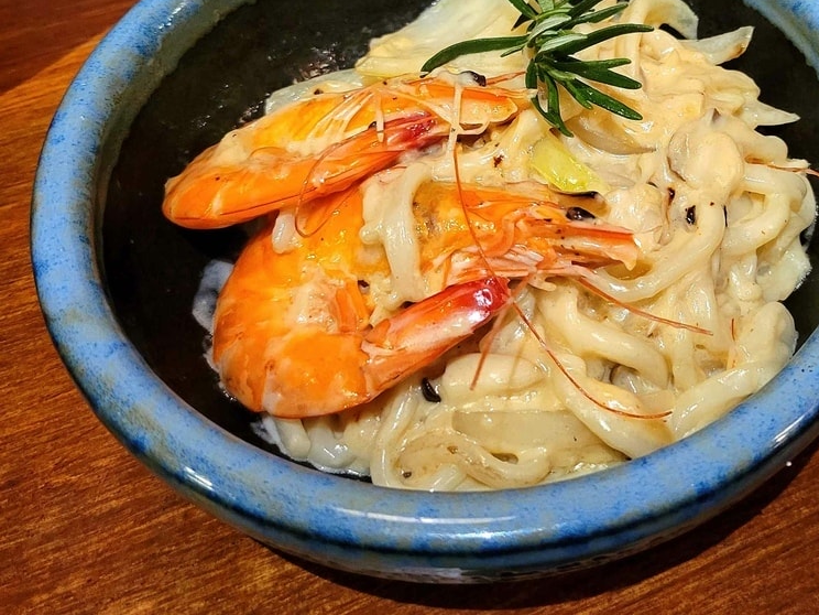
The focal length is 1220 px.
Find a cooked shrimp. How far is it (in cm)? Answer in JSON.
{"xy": [330, 281], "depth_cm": 27.1}
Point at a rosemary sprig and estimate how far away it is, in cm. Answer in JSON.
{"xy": [556, 44], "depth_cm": 27.9}
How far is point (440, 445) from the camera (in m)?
0.262
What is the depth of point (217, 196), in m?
0.274
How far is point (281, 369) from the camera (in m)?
0.259
